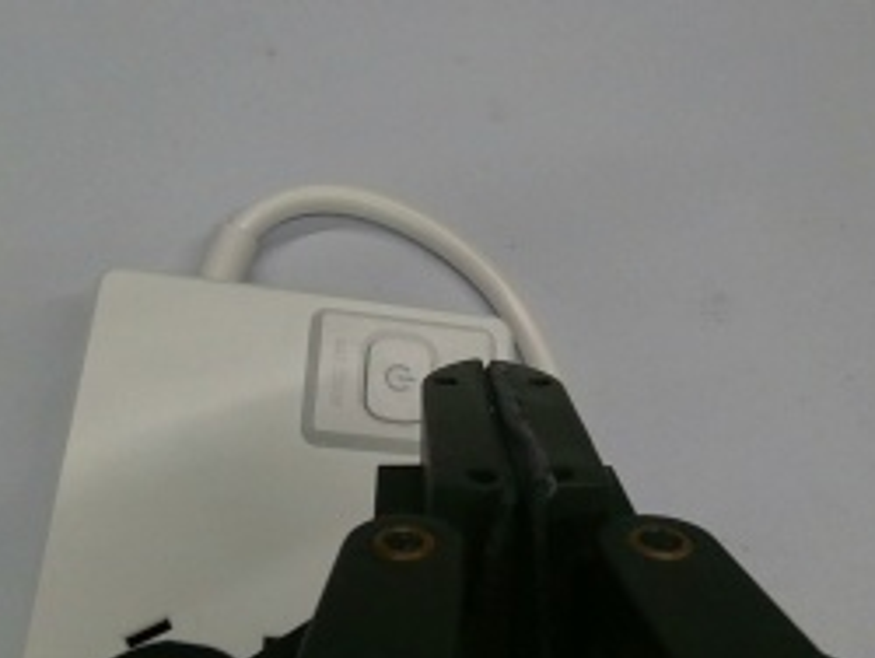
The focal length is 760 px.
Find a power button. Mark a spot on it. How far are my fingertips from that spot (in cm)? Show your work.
Where the fingertips would meet: pixel (502, 433), depth ≈ 11.2 cm
Power button: pixel (400, 355), depth ≈ 15.6 cm
Ahead = object depth - fingertip depth = 15.6 - 11.2 = 4.4 cm
Right of the fingertips ≈ -1.7 cm
Down from the fingertips ≈ -1.5 cm
Distance = sqrt(ahead^2 + right^2 + down^2) = sqrt(4.4^2 + (-1.7)^2 + (-1.5)^2) = 4.9 cm
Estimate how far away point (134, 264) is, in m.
0.178
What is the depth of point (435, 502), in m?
0.082
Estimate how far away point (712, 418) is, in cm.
19.7
